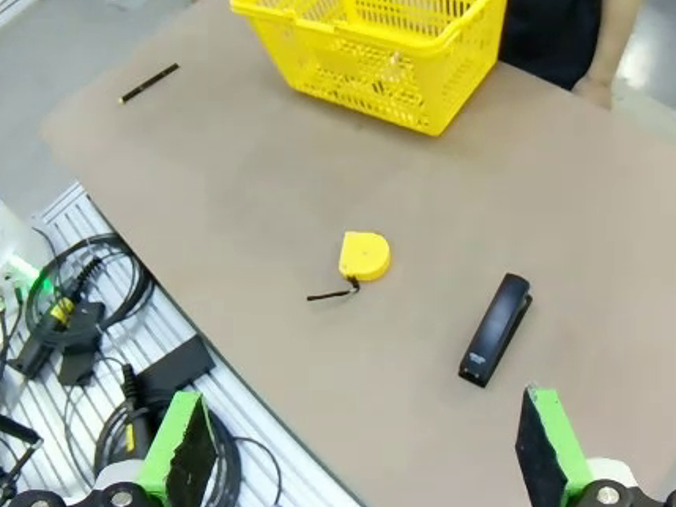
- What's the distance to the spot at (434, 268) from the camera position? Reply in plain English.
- From the lens, the spot at (434, 268) is about 0.667 m away.
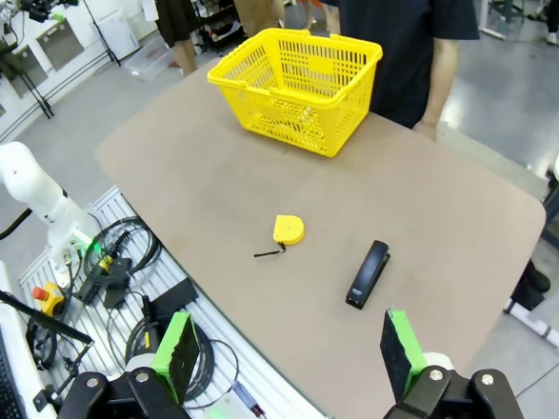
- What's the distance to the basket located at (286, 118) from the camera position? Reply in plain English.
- From the lens, the basket located at (286, 118) is about 0.736 m away.
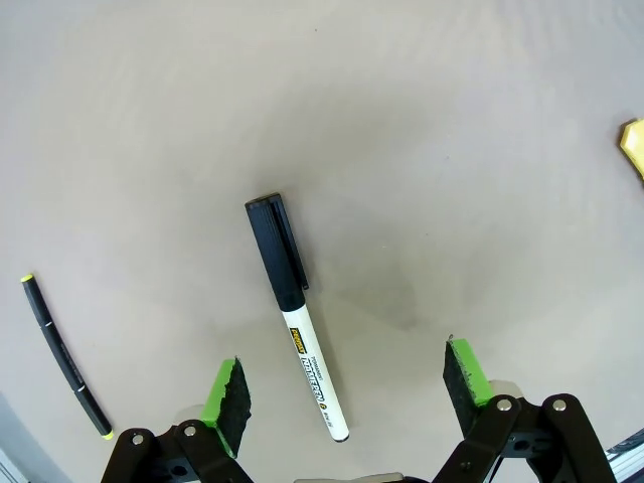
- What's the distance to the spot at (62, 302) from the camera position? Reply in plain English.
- From the lens, the spot at (62, 302) is about 0.189 m away.
